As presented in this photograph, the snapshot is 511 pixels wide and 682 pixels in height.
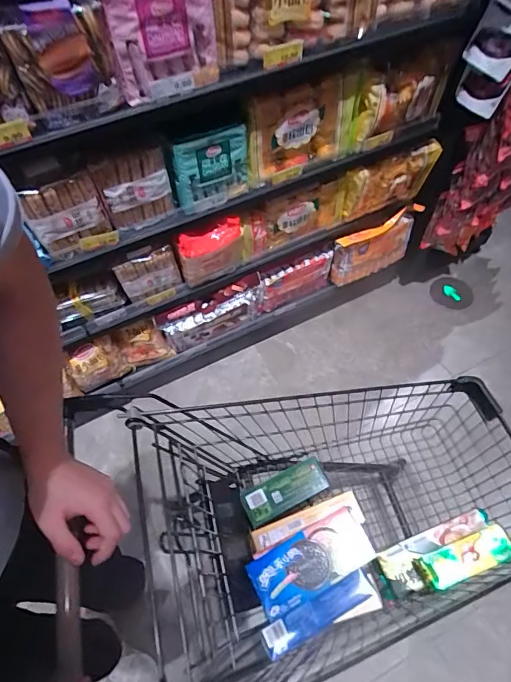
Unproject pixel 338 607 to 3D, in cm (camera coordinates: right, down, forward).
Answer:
(14.7, 47.2, 73.8)

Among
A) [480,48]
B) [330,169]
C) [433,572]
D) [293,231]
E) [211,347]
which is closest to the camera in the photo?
[433,572]

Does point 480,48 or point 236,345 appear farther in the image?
point 236,345

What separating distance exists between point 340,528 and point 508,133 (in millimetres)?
1043

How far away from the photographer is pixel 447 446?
93.4 cm

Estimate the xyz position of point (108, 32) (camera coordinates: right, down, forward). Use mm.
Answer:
(-247, -518, 700)

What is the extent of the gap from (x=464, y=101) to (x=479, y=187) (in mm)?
256

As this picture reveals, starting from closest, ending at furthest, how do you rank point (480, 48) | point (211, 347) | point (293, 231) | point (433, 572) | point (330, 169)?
point (433, 572), point (480, 48), point (330, 169), point (293, 231), point (211, 347)

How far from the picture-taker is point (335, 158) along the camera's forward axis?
1.129 m

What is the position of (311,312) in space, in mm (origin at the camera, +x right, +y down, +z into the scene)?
(222, -112, 1654)

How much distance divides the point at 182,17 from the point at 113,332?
836 mm

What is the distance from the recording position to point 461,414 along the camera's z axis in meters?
0.870

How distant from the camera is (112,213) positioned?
3.208 feet

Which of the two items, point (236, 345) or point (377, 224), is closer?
point (377, 224)

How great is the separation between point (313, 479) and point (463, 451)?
1.073 ft

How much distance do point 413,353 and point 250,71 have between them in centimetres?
103.0

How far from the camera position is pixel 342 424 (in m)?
0.876

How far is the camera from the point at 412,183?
1312 millimetres

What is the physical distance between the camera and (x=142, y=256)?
3.594 feet

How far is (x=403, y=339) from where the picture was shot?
1.504m

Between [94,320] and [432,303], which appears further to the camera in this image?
[432,303]

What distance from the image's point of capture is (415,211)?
56.10 inches

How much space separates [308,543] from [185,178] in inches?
32.40
